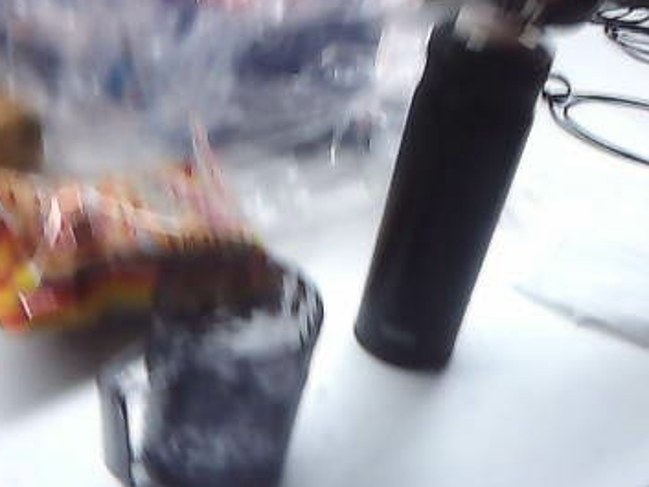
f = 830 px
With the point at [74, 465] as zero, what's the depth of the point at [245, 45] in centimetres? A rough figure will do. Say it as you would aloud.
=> Twenty-one centimetres.
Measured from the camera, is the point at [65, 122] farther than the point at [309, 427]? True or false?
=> True.
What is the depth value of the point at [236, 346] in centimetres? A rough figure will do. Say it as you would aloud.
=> Forty-two centimetres.
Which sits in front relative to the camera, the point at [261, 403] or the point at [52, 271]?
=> The point at [261, 403].
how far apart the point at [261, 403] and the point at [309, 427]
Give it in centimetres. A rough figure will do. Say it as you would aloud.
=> Nine centimetres.
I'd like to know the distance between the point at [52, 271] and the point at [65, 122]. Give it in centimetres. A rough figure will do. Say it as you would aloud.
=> Nineteen centimetres.
